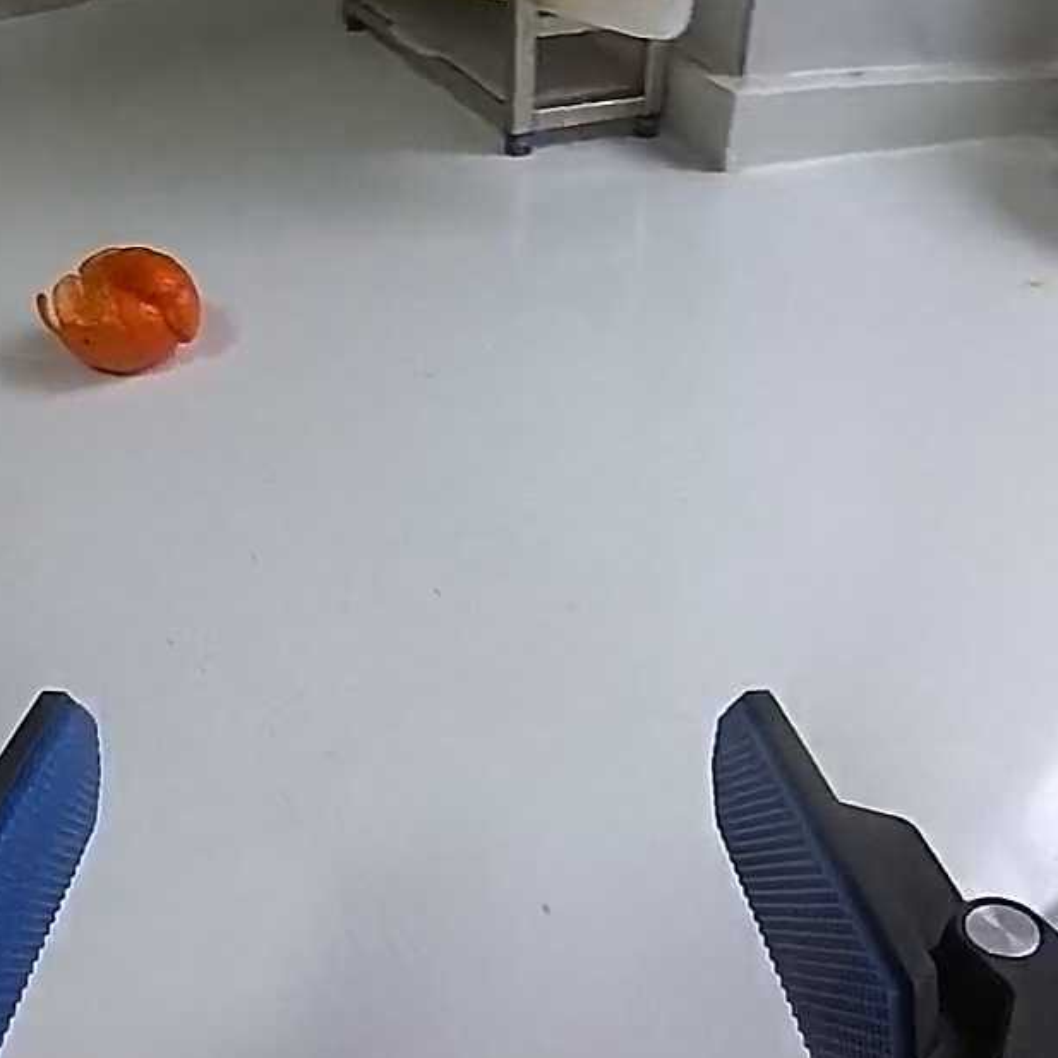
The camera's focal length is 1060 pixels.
> If a marble started at the peel and rolled straight toward the left edge of the photo, would it cross the photo's centre line?
No.
> If the peel were pushed to the right in the image, would it end up nearer the photo's centre?
Yes.
